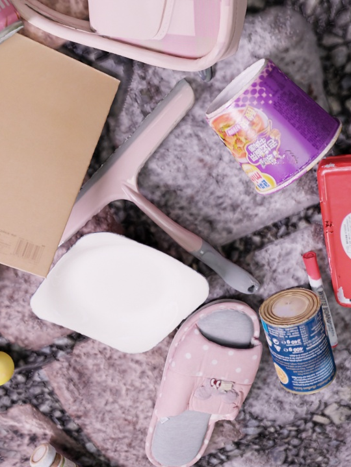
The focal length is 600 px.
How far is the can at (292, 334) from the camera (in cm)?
73.2
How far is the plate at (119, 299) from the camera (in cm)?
66.6
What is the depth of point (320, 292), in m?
0.741
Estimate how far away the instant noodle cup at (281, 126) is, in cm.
59.1
